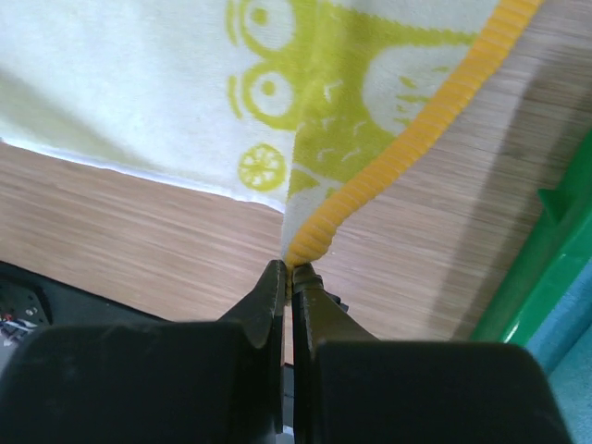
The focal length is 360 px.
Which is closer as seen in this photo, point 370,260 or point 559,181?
point 559,181

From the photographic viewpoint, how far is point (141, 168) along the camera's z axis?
0.25 metres

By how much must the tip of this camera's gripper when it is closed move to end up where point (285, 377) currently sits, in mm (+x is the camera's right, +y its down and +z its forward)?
(0, 20, -62)

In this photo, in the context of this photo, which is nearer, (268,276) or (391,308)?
(268,276)

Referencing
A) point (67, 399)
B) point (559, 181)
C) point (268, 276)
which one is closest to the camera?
point (67, 399)

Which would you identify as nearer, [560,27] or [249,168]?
[560,27]

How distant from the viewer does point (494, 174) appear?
0.617 feet

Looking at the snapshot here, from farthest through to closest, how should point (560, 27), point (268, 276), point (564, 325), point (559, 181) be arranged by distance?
point (564, 325) → point (559, 181) → point (560, 27) → point (268, 276)

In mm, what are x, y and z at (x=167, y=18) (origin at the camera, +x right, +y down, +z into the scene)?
(-68, -106, 188)

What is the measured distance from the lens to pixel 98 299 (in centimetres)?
37.3

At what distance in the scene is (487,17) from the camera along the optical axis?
15.1 centimetres

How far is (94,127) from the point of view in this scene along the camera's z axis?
0.794 ft

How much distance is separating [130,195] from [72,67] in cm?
9.3

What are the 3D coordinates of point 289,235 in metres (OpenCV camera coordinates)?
(-0.003, 0.005, 0.142)

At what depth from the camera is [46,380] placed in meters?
0.03

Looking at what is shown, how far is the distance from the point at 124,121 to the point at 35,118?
7.7 cm

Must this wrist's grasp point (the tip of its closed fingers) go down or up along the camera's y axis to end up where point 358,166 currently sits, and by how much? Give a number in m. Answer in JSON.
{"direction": "up", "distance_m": 0.044}

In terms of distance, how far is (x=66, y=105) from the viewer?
0.24 metres

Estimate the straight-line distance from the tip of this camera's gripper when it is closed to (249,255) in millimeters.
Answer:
130

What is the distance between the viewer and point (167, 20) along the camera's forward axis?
0.616 ft

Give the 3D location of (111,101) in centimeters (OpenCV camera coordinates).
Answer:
(-11.7, -7.6, 22.5)

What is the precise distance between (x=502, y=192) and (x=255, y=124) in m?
0.14

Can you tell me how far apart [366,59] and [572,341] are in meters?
0.20

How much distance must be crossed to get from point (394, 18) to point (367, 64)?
22 mm

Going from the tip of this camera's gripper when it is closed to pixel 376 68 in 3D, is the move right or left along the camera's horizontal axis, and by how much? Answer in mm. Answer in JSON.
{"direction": "right", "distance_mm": 40}

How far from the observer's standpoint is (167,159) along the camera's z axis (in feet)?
0.79

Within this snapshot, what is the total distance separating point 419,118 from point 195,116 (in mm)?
127
